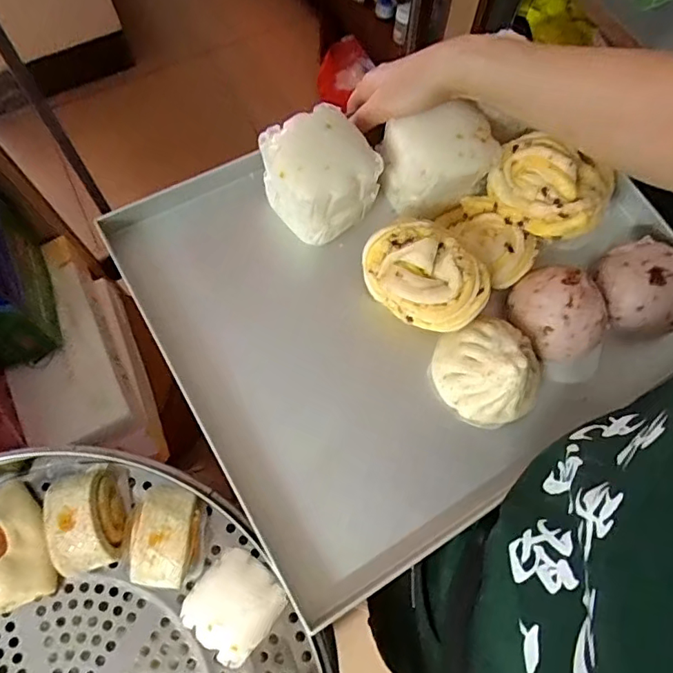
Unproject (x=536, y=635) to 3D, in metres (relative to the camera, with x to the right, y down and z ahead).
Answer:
(0.108, 0.162, 0.277)

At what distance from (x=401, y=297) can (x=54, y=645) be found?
47.7cm

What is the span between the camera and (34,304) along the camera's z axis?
0.738m

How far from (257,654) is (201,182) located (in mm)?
448

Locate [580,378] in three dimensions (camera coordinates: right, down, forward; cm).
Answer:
(21.2, 3.7, 44.4)

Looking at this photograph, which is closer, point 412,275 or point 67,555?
point 412,275

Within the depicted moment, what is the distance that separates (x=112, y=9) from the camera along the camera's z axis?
163.2 cm

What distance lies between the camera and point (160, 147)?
1799mm

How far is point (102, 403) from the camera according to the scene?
80.5cm

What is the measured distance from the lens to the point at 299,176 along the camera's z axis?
0.401 m

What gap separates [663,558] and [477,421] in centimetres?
21.2

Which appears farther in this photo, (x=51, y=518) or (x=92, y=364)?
(x=92, y=364)

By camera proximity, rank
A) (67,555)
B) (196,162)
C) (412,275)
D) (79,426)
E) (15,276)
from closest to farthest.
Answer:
(412,275) → (67,555) → (15,276) → (79,426) → (196,162)

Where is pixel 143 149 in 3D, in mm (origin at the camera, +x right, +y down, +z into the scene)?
(-680, -661, 1798)

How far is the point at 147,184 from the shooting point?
188.5cm

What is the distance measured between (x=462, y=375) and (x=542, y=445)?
10.2 centimetres

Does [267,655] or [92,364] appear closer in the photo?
[267,655]

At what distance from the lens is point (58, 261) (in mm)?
886

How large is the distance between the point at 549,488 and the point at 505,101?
296mm

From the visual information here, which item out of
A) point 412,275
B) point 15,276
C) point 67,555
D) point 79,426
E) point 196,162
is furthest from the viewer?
point 196,162

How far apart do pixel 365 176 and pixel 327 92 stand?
55.07 inches

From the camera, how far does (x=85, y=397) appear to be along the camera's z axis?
31.80 inches

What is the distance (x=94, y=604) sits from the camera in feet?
1.678
